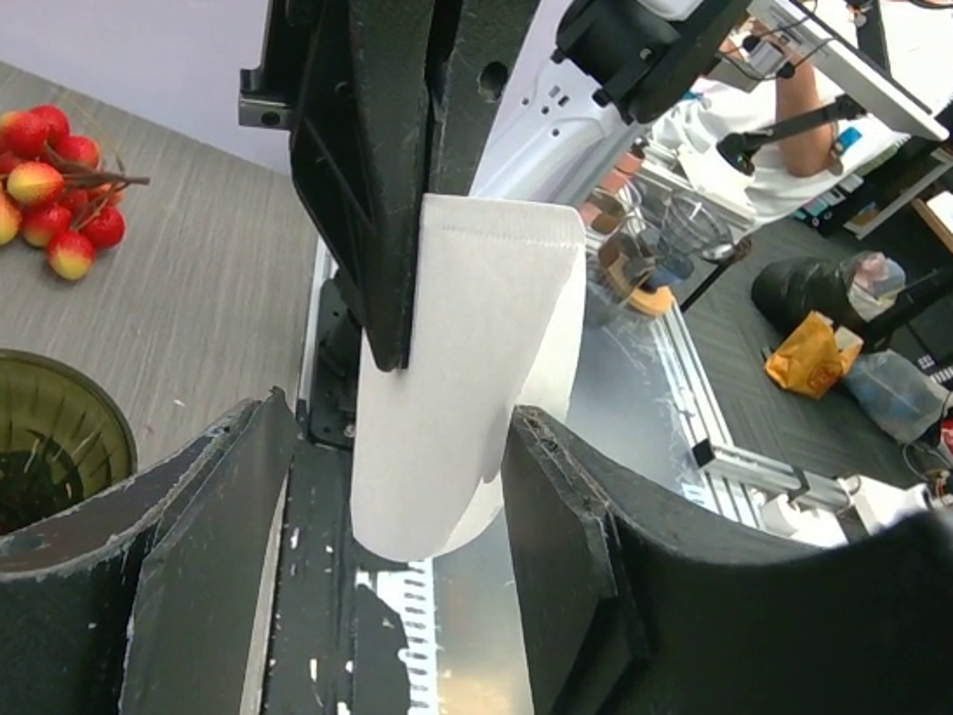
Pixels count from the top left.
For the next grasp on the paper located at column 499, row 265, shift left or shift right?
right

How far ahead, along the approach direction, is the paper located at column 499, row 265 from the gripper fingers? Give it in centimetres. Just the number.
2.7

